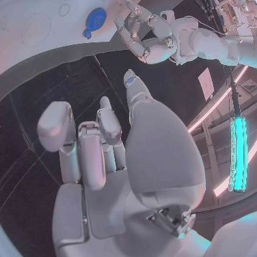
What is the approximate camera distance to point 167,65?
2.617 feet

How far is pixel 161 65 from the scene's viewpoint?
800 mm

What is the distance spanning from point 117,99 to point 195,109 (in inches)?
38.01

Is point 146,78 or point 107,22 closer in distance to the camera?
point 107,22

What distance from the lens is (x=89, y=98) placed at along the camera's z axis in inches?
29.76

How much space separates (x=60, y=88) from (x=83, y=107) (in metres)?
0.228

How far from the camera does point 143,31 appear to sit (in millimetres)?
511

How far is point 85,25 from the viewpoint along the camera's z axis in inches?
6.46

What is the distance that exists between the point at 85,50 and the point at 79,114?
0.501 meters

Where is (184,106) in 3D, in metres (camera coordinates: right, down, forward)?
(0.668, -0.197, 0.958)

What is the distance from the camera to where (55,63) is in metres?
0.195

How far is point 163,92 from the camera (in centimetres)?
91.9

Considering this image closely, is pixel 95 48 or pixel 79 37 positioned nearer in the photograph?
pixel 79 37

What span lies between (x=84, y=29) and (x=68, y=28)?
5.5 cm

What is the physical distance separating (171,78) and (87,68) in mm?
860

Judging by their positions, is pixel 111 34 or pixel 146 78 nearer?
pixel 111 34

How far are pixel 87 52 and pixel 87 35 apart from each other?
0.108 metres

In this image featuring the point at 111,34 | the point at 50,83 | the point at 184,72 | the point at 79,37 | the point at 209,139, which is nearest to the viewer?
the point at 79,37

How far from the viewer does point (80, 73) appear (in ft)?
2.301

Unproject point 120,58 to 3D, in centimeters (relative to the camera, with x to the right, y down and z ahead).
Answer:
(-8.2, -54.7, 79.8)

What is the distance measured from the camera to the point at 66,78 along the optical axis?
2.018 feet

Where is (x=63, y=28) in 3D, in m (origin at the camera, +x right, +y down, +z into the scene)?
(-0.150, -0.172, 0.128)

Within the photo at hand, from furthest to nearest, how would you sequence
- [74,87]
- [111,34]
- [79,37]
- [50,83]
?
[74,87]
[50,83]
[111,34]
[79,37]
